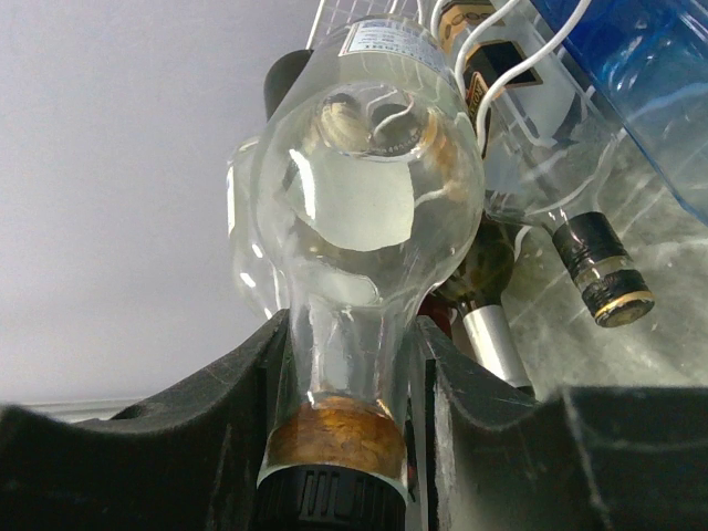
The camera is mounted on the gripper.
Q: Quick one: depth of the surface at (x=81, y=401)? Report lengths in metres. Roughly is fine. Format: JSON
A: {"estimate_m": 0.73}
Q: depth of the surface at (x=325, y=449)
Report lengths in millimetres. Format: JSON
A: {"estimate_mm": 98}
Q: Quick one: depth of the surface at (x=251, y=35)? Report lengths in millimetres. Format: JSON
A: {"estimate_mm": 521}
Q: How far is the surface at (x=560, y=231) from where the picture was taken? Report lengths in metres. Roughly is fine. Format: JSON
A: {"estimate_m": 0.25}
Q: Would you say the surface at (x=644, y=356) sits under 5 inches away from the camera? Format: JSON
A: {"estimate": false}
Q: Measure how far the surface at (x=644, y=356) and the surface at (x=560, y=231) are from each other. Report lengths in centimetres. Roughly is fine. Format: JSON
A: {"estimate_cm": 9}
